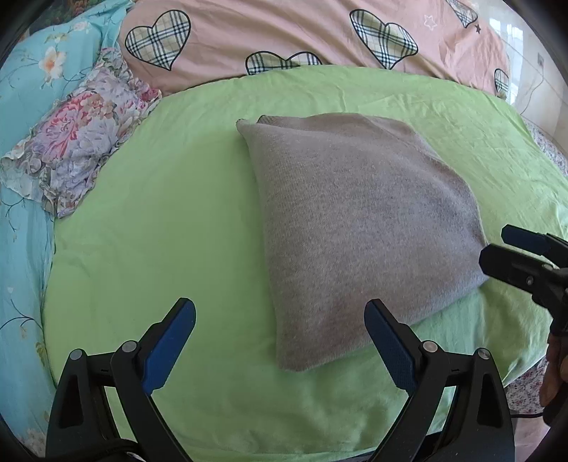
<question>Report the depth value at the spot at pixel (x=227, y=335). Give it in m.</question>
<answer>About 0.168 meters.</answer>
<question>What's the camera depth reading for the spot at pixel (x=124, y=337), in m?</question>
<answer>It's roughly 0.167 meters from the lens.</answer>
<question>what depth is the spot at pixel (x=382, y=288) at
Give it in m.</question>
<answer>About 0.145 meters from the camera.</answer>
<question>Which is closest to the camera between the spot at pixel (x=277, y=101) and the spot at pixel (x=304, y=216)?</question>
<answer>The spot at pixel (x=304, y=216) is closer.</answer>
